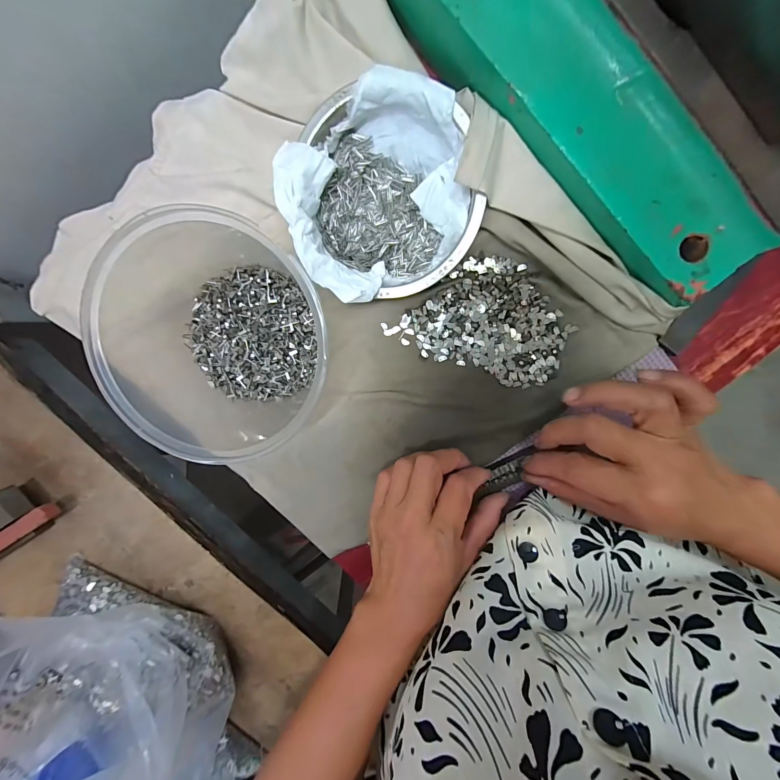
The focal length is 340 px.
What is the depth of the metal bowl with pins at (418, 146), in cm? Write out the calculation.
Endpoints: (380, 64), (380, 299)
Physical span ≈ 15.1 cm
Span in the image = 299 − 64 = 235 px
Distance from the camera = focal length × physical span ÷ span in the image = 340 × 15.1 ÷ 235 = 21.8 cm
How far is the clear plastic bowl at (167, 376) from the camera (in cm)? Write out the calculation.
Endpoints: (203, 206), (203, 463)
Physical span ≈ 16.7 cm
Span in the image = 463 − 206 = 257 px
Distance from the camera = focal length × physical span ÷ span in the image = 340 × 16.7 ÷ 257 = 22.1 cm
